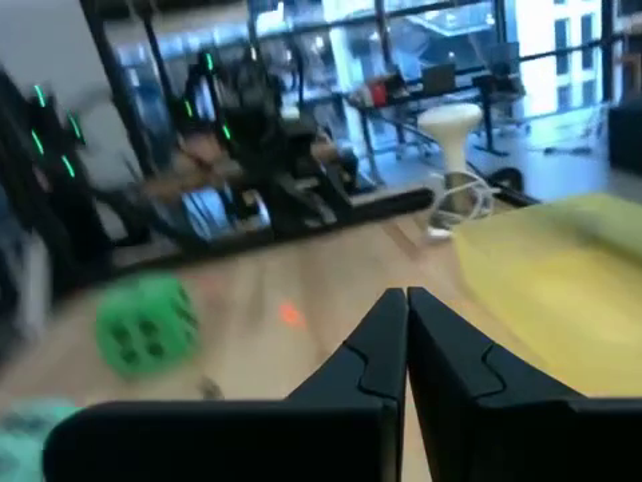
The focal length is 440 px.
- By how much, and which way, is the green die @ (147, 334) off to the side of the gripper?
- Left by 235 mm.
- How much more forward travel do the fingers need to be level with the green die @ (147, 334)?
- 274 mm.
